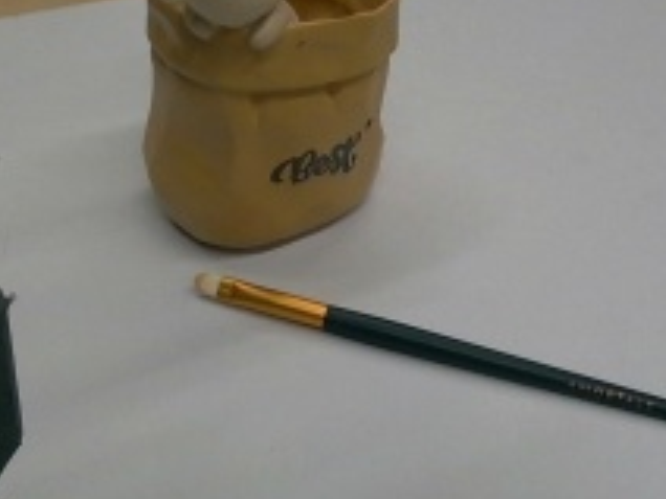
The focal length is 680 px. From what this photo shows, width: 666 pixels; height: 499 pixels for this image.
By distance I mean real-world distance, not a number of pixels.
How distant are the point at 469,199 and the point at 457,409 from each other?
0.324 feet

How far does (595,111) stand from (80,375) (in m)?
0.25

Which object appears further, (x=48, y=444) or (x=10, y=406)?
(x=48, y=444)

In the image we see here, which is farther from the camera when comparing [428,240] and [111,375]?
[428,240]

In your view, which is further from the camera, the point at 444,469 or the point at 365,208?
the point at 365,208

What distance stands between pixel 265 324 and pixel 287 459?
4.8cm

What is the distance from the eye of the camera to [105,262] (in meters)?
0.22

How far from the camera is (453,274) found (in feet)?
0.76

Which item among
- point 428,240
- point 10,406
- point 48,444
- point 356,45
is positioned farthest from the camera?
point 428,240

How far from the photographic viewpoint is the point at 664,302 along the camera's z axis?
0.23 metres

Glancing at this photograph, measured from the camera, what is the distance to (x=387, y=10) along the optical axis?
0.21 m

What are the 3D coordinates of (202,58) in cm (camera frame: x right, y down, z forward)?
(-3.6, -5.3, 18.8)

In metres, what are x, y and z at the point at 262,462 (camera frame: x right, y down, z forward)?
(-0.018, 0.055, 0.171)

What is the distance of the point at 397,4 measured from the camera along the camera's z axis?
21.3cm

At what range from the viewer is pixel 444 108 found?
1.036 feet

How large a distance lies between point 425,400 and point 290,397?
1.48 inches

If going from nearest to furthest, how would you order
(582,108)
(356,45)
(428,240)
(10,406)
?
(10,406)
(356,45)
(428,240)
(582,108)

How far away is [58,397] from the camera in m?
0.18

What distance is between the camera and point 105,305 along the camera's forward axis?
20.8 cm

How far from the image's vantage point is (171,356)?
19.5 centimetres

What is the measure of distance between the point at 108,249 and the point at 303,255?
0.217ft

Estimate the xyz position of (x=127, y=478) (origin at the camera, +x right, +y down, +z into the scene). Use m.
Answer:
(-0.051, 0.057, 0.164)

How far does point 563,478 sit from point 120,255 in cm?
15.1
